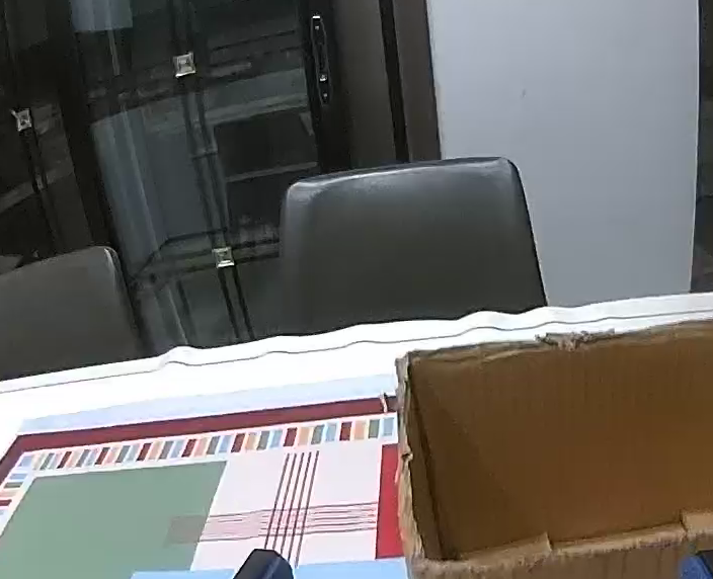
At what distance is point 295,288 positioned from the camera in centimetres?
94.9

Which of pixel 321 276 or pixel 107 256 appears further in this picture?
pixel 321 276

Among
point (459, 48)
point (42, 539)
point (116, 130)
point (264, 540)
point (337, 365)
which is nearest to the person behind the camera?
point (264, 540)

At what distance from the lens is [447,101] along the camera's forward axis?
129.4cm

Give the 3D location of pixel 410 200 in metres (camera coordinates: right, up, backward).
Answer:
(0.077, 0.132, -0.921)

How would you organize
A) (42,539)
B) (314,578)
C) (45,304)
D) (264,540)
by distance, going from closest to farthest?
(314,578) → (264,540) → (42,539) → (45,304)

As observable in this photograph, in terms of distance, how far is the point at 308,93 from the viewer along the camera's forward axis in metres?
1.416

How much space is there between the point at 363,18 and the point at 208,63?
382 mm

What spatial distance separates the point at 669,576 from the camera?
0.171 meters

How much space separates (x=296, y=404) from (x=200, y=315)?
3.972 feet

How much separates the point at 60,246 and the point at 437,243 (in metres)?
1.264

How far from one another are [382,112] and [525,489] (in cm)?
120.1

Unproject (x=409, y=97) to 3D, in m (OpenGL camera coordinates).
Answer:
(0.101, 0.419, -1.313)

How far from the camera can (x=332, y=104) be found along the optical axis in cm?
141.1

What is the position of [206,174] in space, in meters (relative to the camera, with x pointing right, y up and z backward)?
(-0.388, 0.297, -1.545)

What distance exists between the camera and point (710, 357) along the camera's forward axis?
11.57 inches

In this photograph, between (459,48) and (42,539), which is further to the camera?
(459,48)

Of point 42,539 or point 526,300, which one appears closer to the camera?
point 42,539

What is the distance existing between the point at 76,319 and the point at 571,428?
2.380ft

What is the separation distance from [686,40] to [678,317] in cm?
90.0

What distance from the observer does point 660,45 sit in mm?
1178

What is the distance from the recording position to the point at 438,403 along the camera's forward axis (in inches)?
12.43

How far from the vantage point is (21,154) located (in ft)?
5.208
